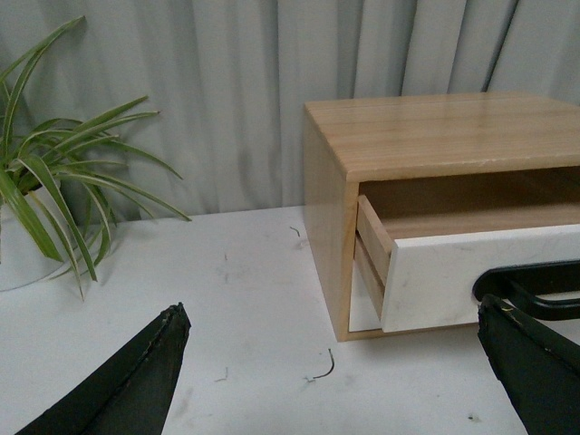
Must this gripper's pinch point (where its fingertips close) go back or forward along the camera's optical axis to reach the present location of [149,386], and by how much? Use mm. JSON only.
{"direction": "back", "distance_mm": 23}

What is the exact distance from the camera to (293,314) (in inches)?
17.40

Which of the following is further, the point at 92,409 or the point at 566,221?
the point at 566,221

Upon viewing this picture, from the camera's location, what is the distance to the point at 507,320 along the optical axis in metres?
0.09

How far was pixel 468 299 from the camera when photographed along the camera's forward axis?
252 millimetres

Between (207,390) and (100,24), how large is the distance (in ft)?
1.60

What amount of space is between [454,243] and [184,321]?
18.1 centimetres

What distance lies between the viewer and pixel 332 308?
16.34 inches

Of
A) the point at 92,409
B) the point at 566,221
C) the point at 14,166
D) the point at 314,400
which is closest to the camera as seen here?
the point at 92,409

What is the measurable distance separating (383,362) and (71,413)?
0.36 metres

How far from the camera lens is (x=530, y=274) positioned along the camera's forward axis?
24.1cm

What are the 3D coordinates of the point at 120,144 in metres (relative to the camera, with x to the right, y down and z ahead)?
(-0.262, -0.121, 0.558)

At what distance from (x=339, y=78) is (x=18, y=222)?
48.5cm

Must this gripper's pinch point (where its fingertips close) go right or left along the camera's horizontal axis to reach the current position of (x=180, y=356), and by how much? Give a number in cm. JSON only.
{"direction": "left", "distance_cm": 3.8}

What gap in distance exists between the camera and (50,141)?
526 mm

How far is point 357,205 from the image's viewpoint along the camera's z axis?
1.021 feet

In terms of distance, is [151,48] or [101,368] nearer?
[101,368]

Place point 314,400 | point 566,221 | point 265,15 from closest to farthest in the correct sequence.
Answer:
point 314,400 → point 566,221 → point 265,15

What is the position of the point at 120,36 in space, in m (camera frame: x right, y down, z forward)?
(-0.234, -0.257, 0.496)

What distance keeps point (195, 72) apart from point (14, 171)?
27.4 centimetres

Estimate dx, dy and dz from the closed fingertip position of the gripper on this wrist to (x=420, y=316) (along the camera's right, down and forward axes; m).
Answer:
(0.084, 0.045, 0.154)

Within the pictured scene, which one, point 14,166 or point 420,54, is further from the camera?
point 420,54

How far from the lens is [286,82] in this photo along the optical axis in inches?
21.36

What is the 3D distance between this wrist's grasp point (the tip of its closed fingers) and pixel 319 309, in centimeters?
35.9

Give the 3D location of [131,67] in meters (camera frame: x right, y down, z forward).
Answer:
(-0.228, -0.224, 0.518)

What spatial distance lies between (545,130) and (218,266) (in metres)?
0.43

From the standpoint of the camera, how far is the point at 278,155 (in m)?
0.62
